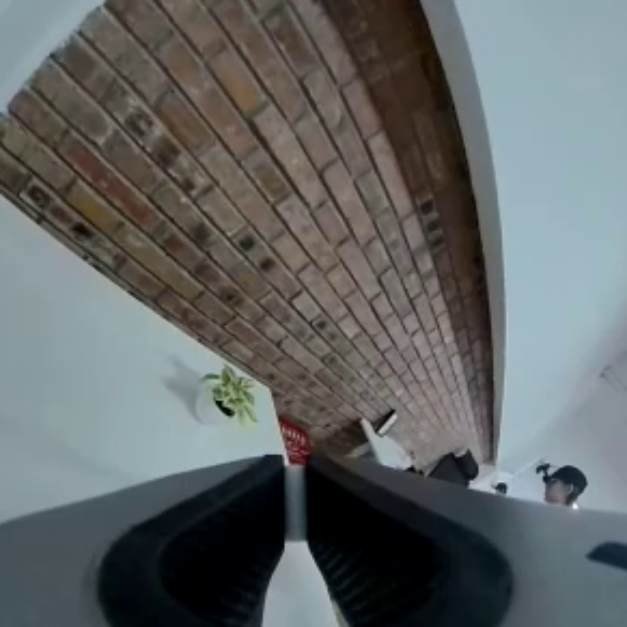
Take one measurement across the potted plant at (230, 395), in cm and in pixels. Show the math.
Physical size ≈ 7.5 cm
Endpoints: (199, 395), (253, 395)
Apparent size = 253 - 199 = 54 px
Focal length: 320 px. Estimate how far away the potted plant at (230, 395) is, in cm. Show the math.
Depth = focal length * physical size / apparent size = 320 * 7.5 / 54 = 44.4 cm
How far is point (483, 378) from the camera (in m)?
1.671
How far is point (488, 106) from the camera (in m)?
0.479
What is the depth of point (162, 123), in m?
0.494
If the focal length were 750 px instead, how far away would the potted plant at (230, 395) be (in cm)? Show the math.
Depth = focal length * physical size / apparent size = 750 * 7.5 / 54 = 104.2 cm
